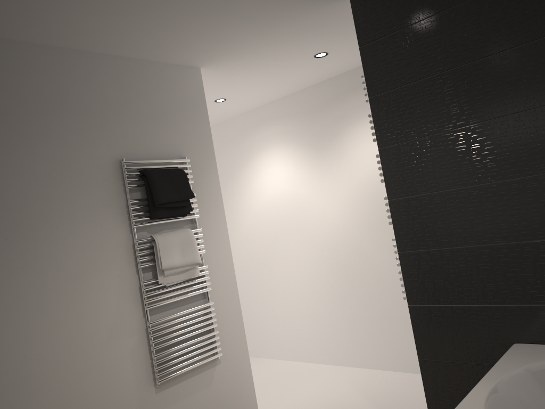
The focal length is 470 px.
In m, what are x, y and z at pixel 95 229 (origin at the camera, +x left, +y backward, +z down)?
(0.95, -2.52, 0.22)

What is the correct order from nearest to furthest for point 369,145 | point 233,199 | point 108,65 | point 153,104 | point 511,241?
point 511,241
point 108,65
point 153,104
point 369,145
point 233,199

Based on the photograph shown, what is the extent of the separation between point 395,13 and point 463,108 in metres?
0.61

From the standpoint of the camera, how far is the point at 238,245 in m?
5.05

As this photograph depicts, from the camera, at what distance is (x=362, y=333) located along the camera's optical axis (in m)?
4.08

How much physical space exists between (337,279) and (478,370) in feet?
6.58

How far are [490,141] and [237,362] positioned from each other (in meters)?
2.04

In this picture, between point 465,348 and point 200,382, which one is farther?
point 200,382

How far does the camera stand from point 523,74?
203cm

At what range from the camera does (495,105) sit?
211cm

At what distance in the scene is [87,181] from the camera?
2.54m

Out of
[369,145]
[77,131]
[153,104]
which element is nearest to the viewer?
[77,131]

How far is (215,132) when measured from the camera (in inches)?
203

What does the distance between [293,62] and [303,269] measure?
1959 mm

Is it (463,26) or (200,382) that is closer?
(463,26)

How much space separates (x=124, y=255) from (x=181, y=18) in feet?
4.33

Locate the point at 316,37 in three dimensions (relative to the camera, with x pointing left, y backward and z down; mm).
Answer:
(-290, -3077, -991)

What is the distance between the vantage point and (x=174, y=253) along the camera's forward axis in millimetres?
2748

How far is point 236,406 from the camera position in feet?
9.87

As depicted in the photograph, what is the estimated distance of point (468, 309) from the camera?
226cm

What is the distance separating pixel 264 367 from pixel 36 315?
2.82 m

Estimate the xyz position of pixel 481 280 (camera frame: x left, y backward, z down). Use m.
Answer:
(-0.98, -2.21, 0.43)

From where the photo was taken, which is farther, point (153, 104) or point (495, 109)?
point (153, 104)
